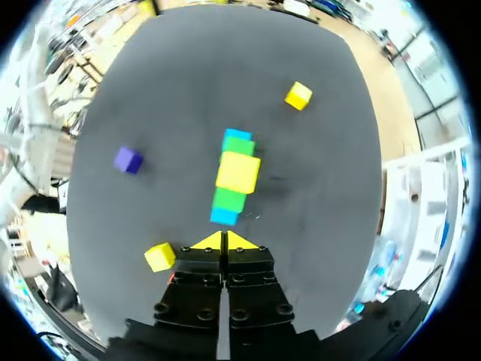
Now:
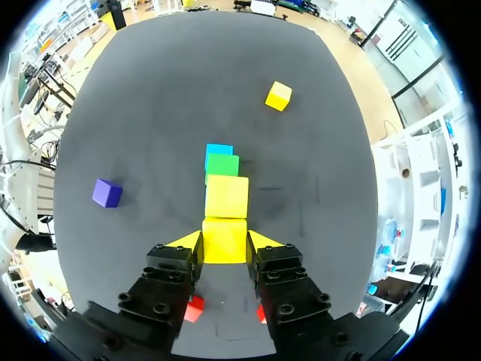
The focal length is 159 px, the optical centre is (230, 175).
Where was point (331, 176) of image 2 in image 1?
[338, 179]
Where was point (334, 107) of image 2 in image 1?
[351, 115]
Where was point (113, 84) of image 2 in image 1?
[145, 64]
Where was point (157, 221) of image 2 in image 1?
[170, 192]
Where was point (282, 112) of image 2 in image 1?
[301, 112]
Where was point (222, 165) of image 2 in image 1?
[237, 150]
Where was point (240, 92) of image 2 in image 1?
[264, 87]
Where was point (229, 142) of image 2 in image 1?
[247, 130]
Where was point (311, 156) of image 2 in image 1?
[322, 156]
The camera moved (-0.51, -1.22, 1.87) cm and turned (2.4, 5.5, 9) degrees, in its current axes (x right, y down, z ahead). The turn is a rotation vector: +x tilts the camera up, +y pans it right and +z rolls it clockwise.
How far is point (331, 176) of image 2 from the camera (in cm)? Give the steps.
Same point in image 1: (338, 179)
Lens distortion: too large to triangulate
Depth by eye ≈ 22.1 cm
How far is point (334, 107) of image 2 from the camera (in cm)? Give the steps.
Same point in image 1: (351, 115)
Lens distortion: too large to triangulate
Depth by eye ≈ 24.9 cm
